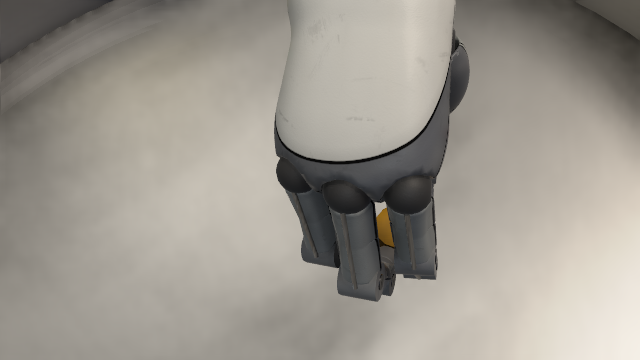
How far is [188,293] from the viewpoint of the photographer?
1.314ft

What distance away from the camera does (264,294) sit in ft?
1.27

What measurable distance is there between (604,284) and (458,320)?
9.8 cm

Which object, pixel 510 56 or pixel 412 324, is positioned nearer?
pixel 412 324

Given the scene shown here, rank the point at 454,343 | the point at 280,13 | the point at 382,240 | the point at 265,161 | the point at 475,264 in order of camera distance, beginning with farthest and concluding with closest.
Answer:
1. the point at 280,13
2. the point at 265,161
3. the point at 475,264
4. the point at 454,343
5. the point at 382,240

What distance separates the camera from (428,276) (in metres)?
0.25

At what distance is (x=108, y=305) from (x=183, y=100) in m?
0.22

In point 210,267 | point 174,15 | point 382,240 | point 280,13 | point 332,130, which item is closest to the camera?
point 332,130

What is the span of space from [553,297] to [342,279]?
0.625 ft

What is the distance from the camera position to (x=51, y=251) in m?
0.45

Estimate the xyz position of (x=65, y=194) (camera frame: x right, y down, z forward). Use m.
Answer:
(-0.242, 0.014, 0.490)

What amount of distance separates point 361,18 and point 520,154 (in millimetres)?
271

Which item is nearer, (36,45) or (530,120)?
(530,120)

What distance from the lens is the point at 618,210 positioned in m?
0.37

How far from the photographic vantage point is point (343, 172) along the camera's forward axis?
185 mm

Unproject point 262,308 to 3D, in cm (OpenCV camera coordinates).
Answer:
(-4.2, 9.5, 38.0)

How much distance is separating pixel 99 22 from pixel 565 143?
0.55m

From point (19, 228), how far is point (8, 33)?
0.28m

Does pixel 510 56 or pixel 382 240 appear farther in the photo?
pixel 510 56

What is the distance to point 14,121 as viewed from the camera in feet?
1.87

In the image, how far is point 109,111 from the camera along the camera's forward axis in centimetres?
54.7

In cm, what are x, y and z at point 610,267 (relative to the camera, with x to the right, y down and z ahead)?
(19.5, 5.9, 34.6)

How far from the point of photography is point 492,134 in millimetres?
428
